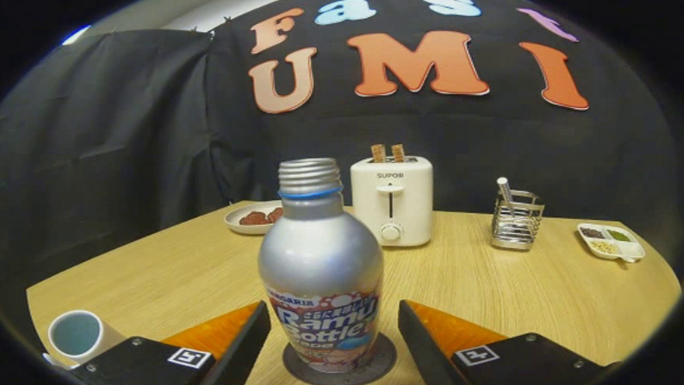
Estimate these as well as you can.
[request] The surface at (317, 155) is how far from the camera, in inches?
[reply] 37.2 in.
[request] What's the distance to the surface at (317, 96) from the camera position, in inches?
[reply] Estimated at 34.0 in.
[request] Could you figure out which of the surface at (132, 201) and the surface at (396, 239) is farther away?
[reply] The farther one is the surface at (132, 201).
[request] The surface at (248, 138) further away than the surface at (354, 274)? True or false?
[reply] true
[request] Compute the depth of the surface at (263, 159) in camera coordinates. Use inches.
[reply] It's about 41.8 in away.
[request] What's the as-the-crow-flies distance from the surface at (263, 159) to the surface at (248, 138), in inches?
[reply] Roughly 4.9 in.
